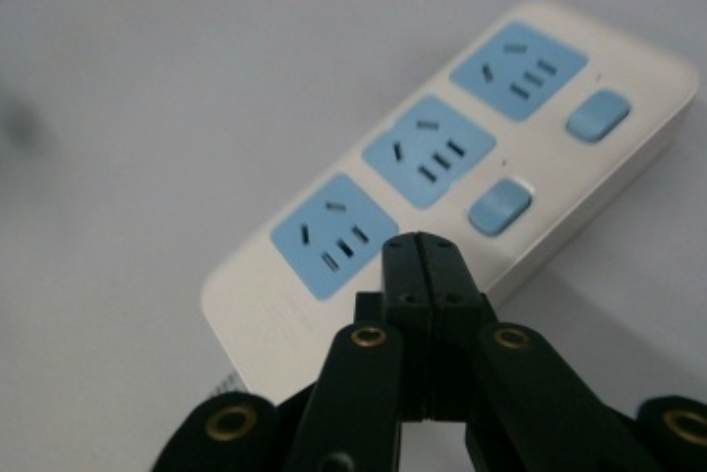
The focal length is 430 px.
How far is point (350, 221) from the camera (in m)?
0.14
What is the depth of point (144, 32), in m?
0.28
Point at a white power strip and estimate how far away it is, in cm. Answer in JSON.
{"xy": [525, 134], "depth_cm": 13.4}
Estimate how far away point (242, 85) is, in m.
0.23
